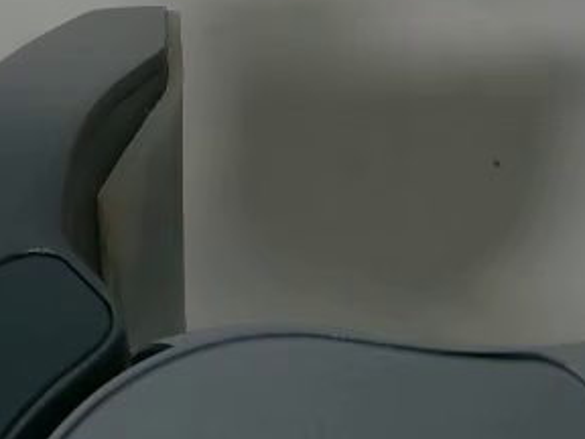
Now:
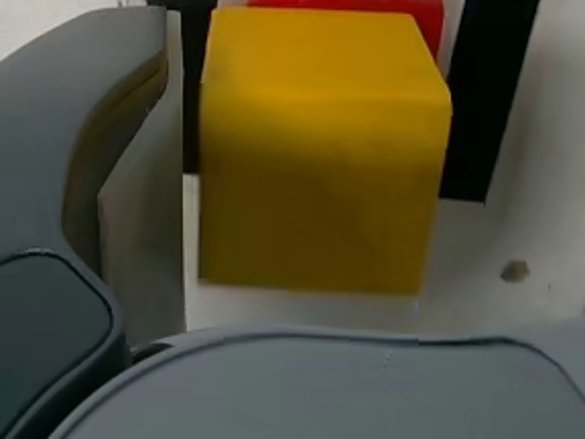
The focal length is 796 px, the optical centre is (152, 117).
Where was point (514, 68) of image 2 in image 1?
out of view
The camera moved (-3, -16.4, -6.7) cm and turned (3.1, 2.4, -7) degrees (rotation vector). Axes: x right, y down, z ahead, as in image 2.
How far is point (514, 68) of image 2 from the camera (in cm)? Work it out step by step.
Same point in image 1: out of view, so can't triangulate
Depth by eye ≈ 19.8 cm
